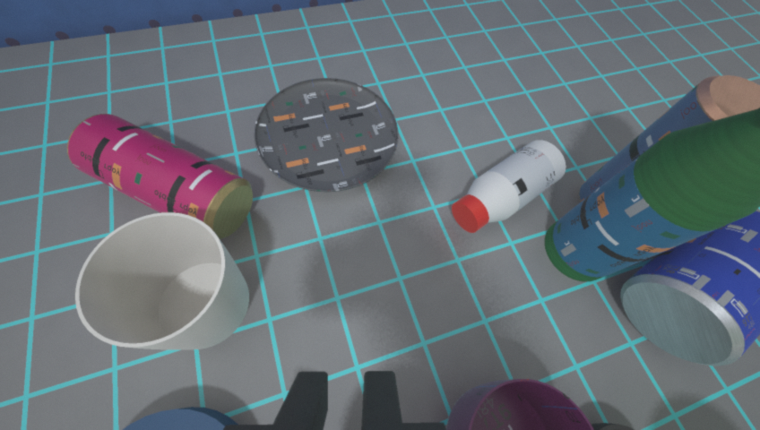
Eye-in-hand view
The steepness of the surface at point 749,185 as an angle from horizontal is 66°.
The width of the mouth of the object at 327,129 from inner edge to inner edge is 13.4 centimeters.
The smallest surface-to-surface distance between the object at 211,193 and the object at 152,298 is 0.8 centimeters.
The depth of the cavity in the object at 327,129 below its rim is 0.8 centimeters.
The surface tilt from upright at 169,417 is 90°.
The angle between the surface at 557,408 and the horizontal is 88°.
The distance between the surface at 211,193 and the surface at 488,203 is 21.0 centimeters.
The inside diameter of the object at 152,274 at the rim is 7.3 centimeters.
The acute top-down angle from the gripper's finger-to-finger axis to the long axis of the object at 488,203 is 36°.
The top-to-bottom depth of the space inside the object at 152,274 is 7.6 centimeters.
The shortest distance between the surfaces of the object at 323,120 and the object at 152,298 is 8.2 centimeters.
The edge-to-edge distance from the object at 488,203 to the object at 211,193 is 16.6 centimeters.
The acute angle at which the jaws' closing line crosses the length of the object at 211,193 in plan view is 27°.
